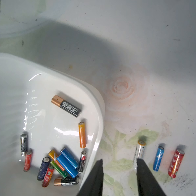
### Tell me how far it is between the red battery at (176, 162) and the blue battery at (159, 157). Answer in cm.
approximately 3.0 centimetres

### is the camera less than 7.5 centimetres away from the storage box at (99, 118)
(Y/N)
N

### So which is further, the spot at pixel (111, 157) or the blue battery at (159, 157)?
the spot at pixel (111, 157)

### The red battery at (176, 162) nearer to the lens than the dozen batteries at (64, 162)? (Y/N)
Y

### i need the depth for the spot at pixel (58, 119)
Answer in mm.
approximately 219 millimetres

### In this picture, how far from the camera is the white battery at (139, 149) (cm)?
approximately 17.7 centimetres

